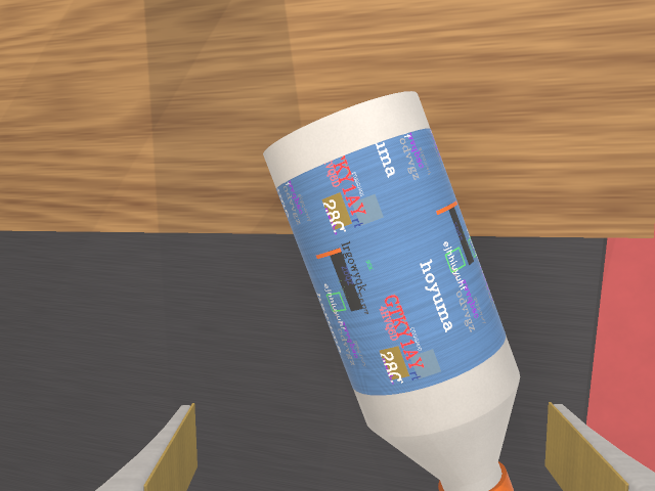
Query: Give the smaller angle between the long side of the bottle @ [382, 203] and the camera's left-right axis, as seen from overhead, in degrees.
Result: 68°.
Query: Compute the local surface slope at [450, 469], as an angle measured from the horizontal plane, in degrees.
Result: 32°.
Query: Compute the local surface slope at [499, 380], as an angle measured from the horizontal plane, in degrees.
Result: 54°.
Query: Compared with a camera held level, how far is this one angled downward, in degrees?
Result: 73°.
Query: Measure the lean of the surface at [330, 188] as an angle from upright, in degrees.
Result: 81°.
